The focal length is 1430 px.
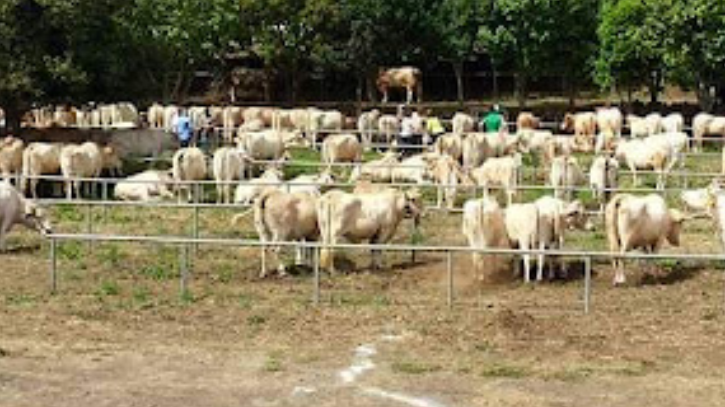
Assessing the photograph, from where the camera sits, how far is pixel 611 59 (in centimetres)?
4834

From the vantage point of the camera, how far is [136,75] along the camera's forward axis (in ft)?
130

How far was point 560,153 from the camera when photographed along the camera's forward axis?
3437cm

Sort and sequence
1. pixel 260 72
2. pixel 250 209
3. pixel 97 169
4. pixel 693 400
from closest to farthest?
pixel 693 400
pixel 250 209
pixel 97 169
pixel 260 72

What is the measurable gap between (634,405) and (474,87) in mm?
45904

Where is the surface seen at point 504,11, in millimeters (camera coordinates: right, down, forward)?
(5109, -6885, 50976)

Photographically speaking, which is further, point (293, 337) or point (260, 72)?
point (260, 72)

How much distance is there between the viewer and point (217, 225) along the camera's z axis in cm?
2715

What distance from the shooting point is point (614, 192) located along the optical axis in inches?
1110

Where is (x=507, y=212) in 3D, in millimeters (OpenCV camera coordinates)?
(2313, 140, 22834)

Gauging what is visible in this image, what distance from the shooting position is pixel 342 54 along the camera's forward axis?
173 feet

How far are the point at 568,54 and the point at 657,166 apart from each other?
18.7 meters

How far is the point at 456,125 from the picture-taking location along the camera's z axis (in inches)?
1470

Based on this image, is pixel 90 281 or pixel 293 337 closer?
pixel 293 337

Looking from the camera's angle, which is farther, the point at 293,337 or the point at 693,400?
the point at 293,337

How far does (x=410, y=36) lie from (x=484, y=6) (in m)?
3.47

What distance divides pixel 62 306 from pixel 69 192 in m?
11.5

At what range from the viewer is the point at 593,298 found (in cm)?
2053

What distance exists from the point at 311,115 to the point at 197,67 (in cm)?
987

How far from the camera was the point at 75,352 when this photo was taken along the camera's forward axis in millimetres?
17244

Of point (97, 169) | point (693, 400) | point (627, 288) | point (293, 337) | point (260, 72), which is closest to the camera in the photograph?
point (693, 400)

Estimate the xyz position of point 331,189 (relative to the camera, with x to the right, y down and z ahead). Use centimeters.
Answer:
(-55, -26, 2605)

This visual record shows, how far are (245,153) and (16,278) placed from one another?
40.7ft
